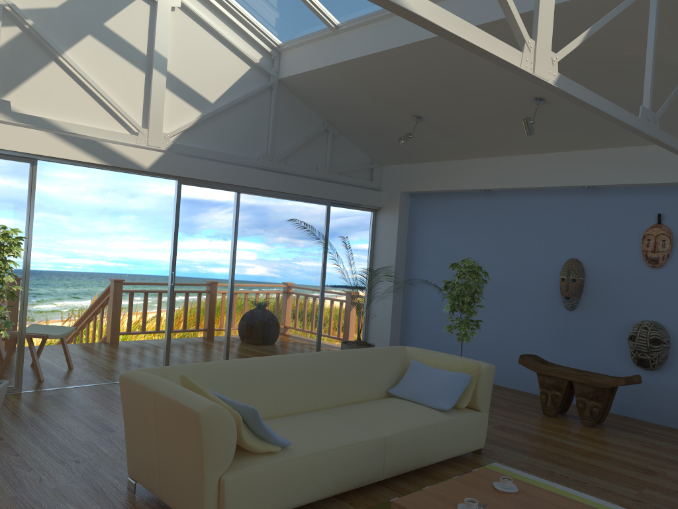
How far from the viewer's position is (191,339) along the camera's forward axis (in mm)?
6023

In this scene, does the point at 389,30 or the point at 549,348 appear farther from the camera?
the point at 549,348

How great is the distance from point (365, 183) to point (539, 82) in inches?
193

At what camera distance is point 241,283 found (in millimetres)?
6400

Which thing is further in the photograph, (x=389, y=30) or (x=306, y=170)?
(x=306, y=170)

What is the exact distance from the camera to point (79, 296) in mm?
11510

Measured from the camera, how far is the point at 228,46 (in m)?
6.17

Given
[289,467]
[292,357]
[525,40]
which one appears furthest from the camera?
[292,357]

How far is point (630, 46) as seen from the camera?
14.2 ft

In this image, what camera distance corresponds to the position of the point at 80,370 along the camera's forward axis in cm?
589

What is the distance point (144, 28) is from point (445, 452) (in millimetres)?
4589

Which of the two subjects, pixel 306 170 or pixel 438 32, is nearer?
pixel 438 32

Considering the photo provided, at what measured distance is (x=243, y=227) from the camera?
6387 millimetres

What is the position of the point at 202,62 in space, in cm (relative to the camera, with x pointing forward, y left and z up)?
(598, 139, 195)

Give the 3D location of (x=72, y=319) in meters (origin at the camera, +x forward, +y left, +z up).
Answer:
(11.45, 5.20, -1.26)

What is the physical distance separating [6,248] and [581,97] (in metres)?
3.73

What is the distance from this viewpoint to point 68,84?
5.10 meters

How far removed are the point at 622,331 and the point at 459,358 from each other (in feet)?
7.40

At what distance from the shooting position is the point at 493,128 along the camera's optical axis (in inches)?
237

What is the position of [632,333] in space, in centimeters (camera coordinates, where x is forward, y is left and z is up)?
(547, -274, -73)

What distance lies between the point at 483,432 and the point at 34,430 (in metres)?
3.10

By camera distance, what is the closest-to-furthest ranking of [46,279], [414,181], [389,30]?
[389,30]
[414,181]
[46,279]

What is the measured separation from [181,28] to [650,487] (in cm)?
554
